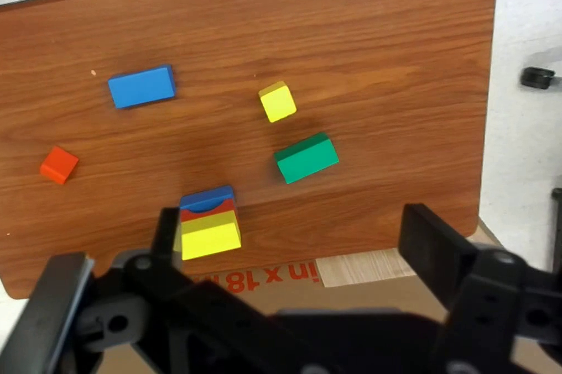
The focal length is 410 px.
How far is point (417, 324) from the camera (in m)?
0.092
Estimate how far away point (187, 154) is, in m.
0.454
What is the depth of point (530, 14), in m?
1.076
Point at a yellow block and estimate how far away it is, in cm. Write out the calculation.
Position in the image: (276, 98)
Edges: (270, 85), (284, 117)
Apparent size = sqrt((284 - 270)^2 + (117 - 85)^2) = 35 px
True size ≈ 3.4 cm
Depth = focal length * true size / apparent size = 410 * 3.4 / 35 = 39.8 cm
